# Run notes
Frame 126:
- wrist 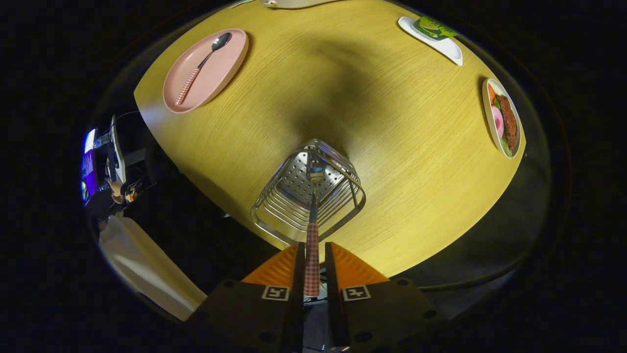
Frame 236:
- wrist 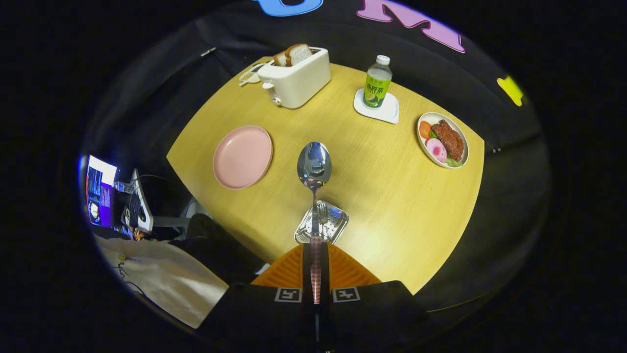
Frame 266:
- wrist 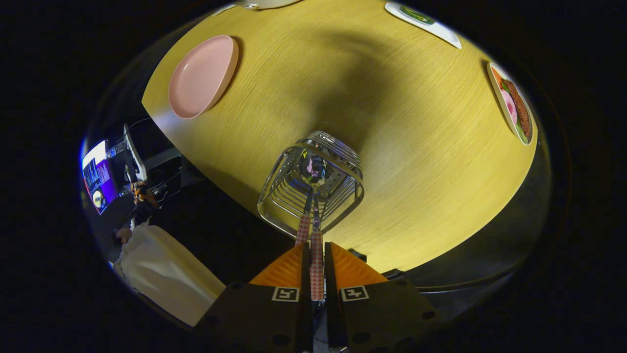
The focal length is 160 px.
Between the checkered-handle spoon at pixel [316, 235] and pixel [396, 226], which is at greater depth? pixel [396, 226]
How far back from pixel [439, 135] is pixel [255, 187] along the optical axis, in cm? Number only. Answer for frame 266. 10.7
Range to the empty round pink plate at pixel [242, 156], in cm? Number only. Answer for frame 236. 42.8
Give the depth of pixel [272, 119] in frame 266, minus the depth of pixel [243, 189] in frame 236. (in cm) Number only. -20.4
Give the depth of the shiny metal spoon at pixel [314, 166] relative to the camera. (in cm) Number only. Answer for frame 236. 17.5
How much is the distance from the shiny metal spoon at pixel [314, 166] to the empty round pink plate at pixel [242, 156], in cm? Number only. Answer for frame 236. 33.9
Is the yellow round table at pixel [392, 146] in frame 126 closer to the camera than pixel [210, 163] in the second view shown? Yes.
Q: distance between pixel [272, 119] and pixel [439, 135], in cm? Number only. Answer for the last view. 23.6
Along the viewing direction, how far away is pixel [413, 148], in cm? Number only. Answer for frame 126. 19.6
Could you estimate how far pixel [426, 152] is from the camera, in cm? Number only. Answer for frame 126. 19.6
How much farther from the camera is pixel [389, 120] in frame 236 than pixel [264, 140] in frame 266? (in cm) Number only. 17.7
